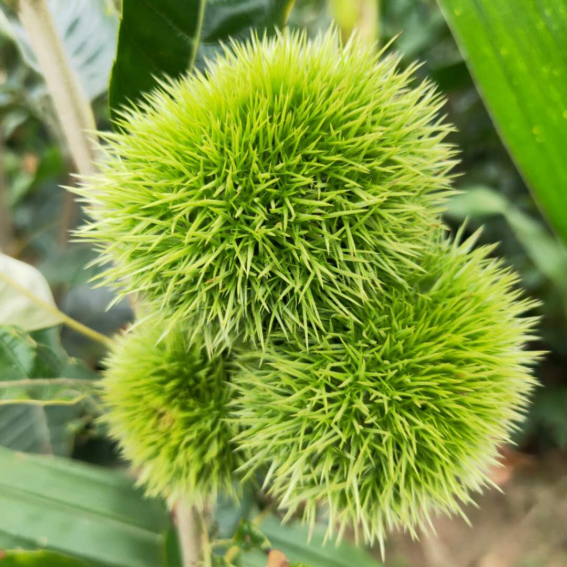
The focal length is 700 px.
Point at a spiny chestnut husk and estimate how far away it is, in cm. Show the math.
Position in the image: (271, 186)
Edges: (98, 249), (447, 127)
Apparent size = √((447 - 98)² + (249 - 127)²) = 370 px
Physical size ≈ 6.0 cm
Depth = focal length · physical size / apparent size = 700 · 6.0 / 370 = 11.4 cm
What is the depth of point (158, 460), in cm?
13.4
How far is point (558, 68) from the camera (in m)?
0.140
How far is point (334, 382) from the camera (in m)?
0.120
